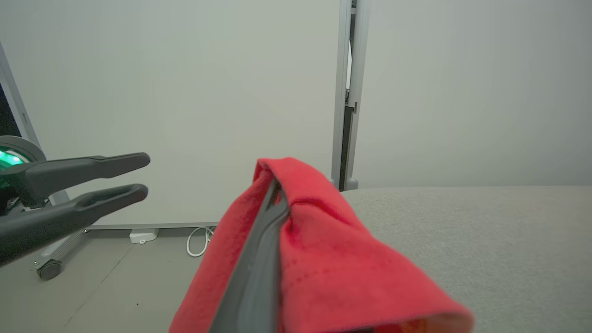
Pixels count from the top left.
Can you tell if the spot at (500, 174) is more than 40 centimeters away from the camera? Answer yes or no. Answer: yes
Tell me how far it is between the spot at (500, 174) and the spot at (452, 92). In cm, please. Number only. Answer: 40.3
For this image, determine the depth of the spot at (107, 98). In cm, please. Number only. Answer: 65.7
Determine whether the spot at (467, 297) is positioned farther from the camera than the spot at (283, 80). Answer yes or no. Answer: no
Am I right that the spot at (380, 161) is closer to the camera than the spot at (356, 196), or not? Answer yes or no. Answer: no
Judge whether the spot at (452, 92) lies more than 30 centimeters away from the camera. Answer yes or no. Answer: yes
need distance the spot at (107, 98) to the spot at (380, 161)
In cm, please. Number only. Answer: 88.5
